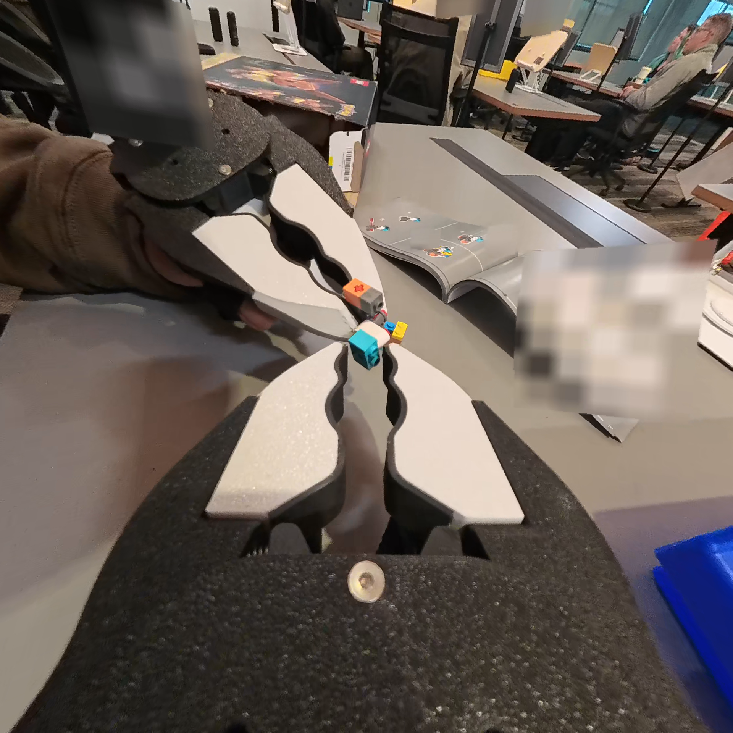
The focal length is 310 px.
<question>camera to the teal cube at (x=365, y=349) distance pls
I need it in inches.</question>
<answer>5.1 inches.</answer>
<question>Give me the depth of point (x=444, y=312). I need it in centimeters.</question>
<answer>Close to 28.0 centimeters.</answer>
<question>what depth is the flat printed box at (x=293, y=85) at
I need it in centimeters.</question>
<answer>The flat printed box at (x=293, y=85) sits about 42.9 centimeters away.</answer>
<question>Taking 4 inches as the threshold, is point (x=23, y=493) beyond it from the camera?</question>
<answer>yes</answer>
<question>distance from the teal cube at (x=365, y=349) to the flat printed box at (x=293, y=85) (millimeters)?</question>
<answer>Around 499 millimeters, point to point.</answer>
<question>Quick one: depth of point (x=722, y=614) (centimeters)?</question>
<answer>Estimated at 12.0 centimeters.</answer>
